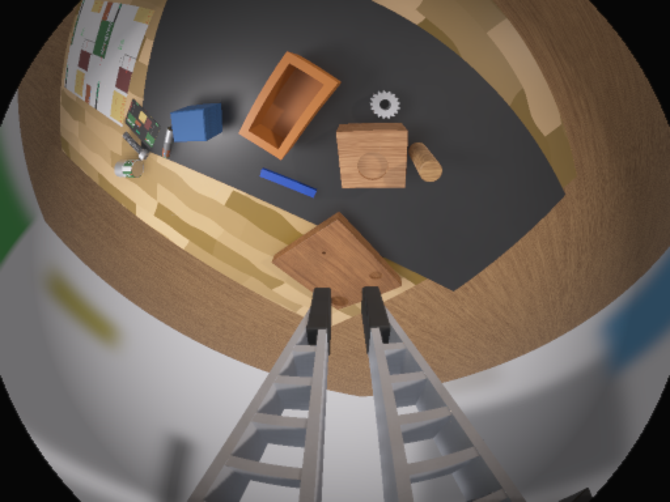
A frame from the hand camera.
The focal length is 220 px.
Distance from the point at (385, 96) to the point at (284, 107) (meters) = 0.11
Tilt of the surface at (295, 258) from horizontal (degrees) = 1
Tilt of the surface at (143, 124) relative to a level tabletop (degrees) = 0
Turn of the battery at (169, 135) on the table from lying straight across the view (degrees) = 53
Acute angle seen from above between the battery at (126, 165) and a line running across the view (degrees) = 10
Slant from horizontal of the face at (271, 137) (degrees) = 86
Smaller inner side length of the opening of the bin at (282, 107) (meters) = 0.04
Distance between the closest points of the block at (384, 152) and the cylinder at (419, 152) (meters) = 0.01
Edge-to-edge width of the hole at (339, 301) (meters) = 0.04
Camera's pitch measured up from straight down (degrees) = 45
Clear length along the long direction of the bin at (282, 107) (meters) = 0.08
